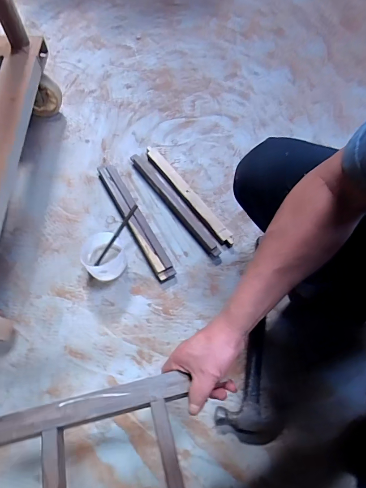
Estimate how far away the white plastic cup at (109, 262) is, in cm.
72.8
